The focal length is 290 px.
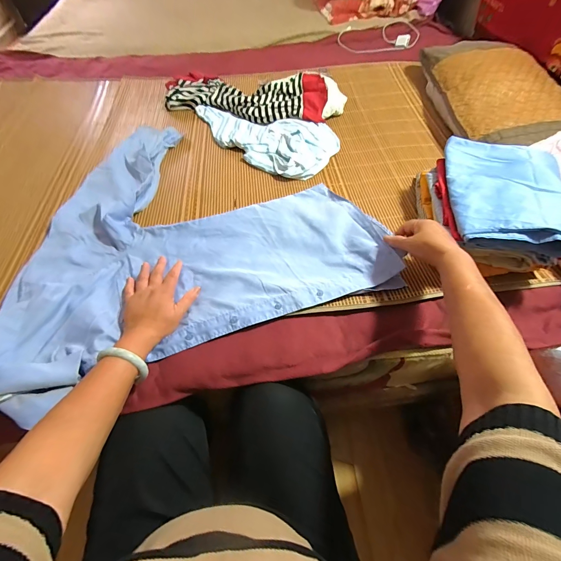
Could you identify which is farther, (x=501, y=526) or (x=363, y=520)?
(x=363, y=520)

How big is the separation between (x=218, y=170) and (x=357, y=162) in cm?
37.0

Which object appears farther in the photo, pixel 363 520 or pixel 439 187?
pixel 363 520

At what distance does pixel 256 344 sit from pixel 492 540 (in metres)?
0.35

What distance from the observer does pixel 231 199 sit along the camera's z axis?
26.95 inches

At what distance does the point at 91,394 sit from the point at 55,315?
8.33 inches

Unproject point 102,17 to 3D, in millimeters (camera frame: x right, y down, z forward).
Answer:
(-791, -1166, 1285)

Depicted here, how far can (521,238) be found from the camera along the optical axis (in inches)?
17.84

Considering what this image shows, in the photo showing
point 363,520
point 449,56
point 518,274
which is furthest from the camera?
point 449,56

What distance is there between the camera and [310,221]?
614mm

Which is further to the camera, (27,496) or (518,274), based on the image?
(518,274)

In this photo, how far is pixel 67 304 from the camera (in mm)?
506

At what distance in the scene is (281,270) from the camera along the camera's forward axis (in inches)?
22.23

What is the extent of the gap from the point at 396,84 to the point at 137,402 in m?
1.18

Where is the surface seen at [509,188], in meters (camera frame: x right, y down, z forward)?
(0.411, -0.164, 0.519)

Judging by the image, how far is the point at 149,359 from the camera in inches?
18.68

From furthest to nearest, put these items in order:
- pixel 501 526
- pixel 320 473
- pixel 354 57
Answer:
pixel 354 57, pixel 320 473, pixel 501 526

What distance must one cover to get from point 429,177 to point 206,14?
1.54m

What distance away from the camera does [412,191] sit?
70.7cm

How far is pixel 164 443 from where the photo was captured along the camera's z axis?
18.04 inches

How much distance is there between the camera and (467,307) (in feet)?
1.14

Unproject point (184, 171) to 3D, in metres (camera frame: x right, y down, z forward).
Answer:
(-0.244, -0.278, 0.738)

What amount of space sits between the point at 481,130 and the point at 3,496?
3.406 ft
